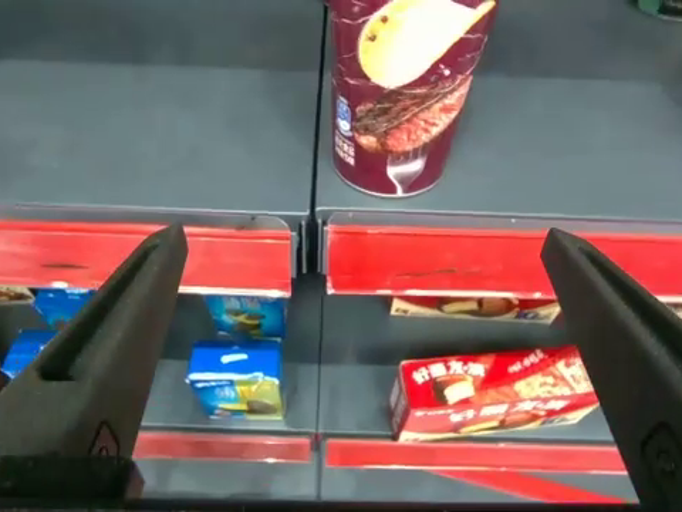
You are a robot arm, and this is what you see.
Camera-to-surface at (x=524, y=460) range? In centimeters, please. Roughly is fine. Roughly 60 centimeters
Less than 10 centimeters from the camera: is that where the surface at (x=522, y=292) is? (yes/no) No
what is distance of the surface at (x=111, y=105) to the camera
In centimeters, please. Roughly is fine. Roughly 31 centimeters
